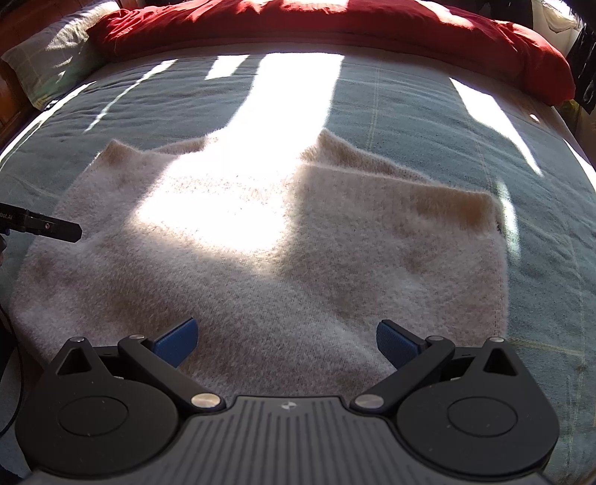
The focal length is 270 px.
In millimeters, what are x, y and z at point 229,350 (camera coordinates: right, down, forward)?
(-37, 57, 163)

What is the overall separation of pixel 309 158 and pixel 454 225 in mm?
153

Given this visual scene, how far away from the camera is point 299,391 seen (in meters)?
0.150

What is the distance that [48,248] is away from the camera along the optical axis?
0.212 meters

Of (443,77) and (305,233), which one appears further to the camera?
(443,77)

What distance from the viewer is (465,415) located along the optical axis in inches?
1.81

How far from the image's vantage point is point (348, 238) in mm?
199

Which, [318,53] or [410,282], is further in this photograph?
[318,53]

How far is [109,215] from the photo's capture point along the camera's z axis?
236 millimetres

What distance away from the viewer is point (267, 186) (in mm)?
228

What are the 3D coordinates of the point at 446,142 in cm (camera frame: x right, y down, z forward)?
(21.6, -15.7, 31.2)

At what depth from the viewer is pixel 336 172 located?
0.231 meters

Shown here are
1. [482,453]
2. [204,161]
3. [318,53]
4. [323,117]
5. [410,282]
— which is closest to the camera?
[482,453]

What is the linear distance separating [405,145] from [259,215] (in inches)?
8.60

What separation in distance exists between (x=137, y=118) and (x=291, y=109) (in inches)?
11.43

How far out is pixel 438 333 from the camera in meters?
0.161

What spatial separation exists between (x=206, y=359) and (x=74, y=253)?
179 millimetres

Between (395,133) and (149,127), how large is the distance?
1.241 feet

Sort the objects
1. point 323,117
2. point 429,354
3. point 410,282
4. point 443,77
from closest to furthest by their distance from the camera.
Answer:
1. point 429,354
2. point 410,282
3. point 323,117
4. point 443,77

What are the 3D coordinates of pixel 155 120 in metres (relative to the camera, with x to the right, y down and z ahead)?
(-0.227, -0.235, 0.397)

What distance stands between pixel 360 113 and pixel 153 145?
303mm

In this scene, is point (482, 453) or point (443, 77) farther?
point (443, 77)

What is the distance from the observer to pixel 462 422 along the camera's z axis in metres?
0.044
